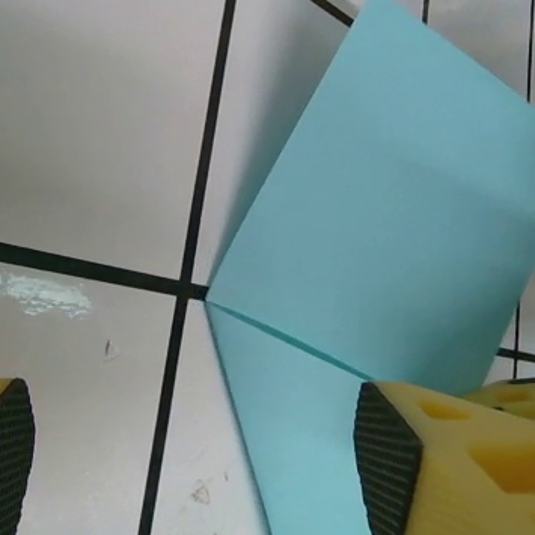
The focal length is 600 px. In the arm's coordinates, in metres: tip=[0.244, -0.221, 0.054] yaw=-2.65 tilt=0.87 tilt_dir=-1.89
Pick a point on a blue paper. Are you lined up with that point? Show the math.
Blue paper: at (385, 247)
Where the gripper would land if it went straight down: (52, 363)
Error right in the image ~ 0.100 m
Error up in the image ~ 0.026 m
Image right, in the arm's axes = (cos(yaw), sin(yaw)) = (cos(-2.65), sin(-2.65)) = (-0.882, -0.472)
Image up, in the arm's axes = (-sin(yaw), cos(yaw)) = (0.472, -0.882)
Move = error right * image right + error up * image up = 0.100 * (-0.882, -0.472) + 0.026 * (0.472, -0.882) = (-0.076, -0.070) m
New position = tip + move = (0.244, -0.221) + (-0.076, -0.070) = (0.168, -0.291) m
Distance to move = sqrt((-0.076)**2 + (-0.070)**2) = 0.103 m
Lined up (within 0.02 m)? 0.103 >= 0.02, so no
